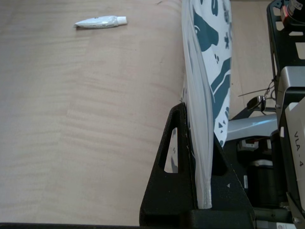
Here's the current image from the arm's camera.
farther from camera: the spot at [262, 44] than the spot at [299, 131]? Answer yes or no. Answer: Yes
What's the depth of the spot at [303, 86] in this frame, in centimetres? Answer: 38.7 cm
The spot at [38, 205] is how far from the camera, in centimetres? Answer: 19.9 cm
